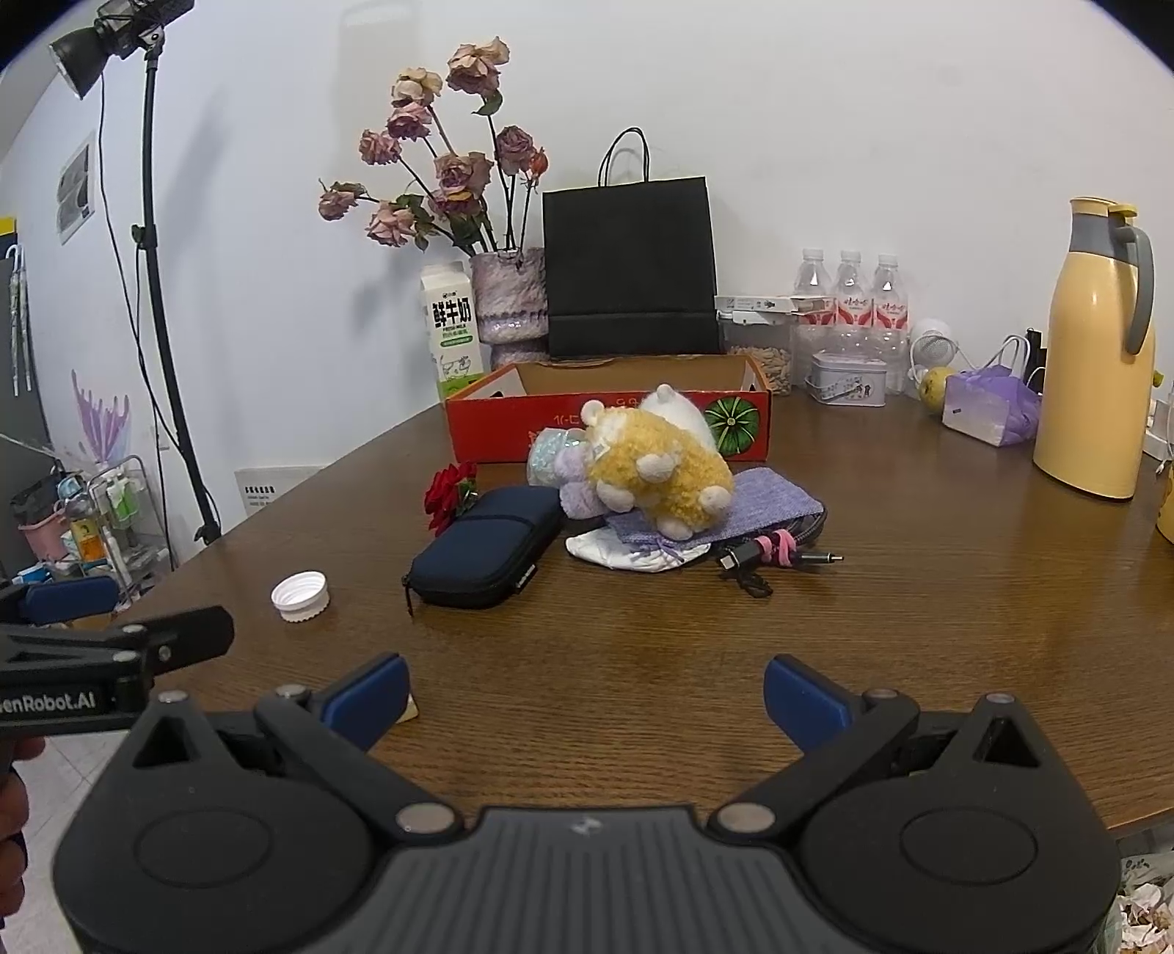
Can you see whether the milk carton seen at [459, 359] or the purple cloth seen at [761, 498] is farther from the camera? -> milk carton
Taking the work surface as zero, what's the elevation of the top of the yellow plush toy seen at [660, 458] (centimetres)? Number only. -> 10.2
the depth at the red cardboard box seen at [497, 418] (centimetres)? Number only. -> 53.8
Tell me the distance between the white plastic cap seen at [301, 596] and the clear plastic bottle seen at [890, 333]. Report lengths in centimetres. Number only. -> 82.8
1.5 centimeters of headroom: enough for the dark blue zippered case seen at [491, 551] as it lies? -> No
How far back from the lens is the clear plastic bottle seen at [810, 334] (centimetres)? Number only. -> 74.3
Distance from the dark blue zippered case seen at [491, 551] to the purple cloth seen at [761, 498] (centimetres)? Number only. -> 18.8
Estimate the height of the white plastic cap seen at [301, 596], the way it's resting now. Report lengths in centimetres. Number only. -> 1.8
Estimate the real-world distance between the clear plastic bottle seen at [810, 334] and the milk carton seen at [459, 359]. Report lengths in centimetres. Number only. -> 54.2
